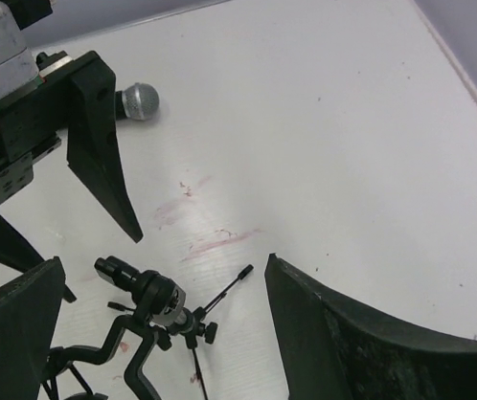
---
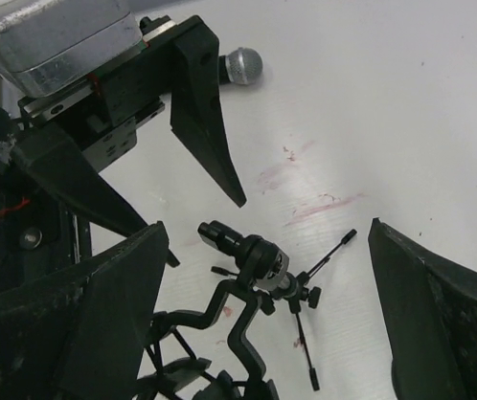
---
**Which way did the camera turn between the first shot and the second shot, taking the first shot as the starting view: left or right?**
Left

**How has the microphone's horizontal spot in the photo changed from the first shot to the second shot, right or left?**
Right

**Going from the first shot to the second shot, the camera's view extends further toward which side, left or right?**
Left

